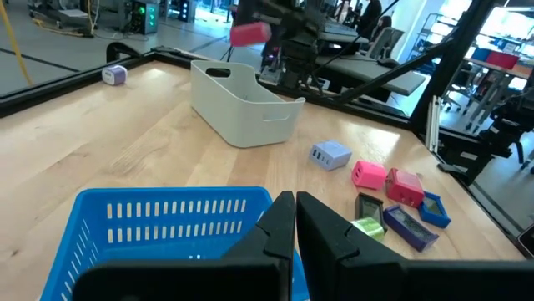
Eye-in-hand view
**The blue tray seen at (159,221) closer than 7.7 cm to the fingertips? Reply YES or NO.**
NO

